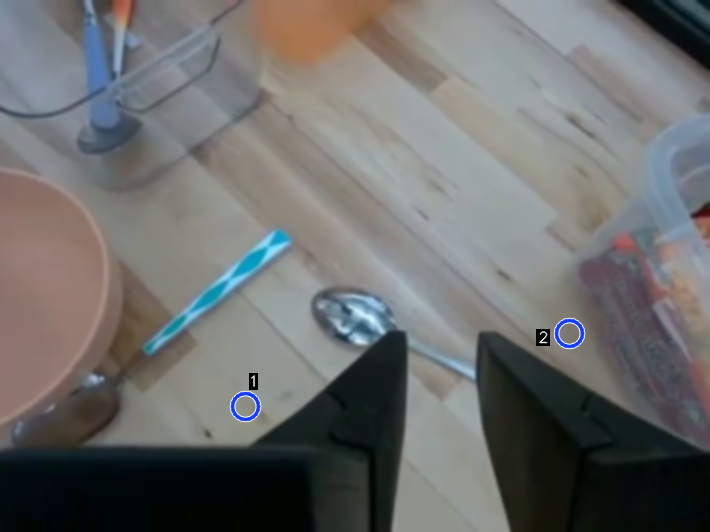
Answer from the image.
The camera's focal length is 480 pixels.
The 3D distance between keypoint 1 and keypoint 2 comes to 235 millimeters.
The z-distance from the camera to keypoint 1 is 323 millimeters.
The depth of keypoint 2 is 343 millimeters.
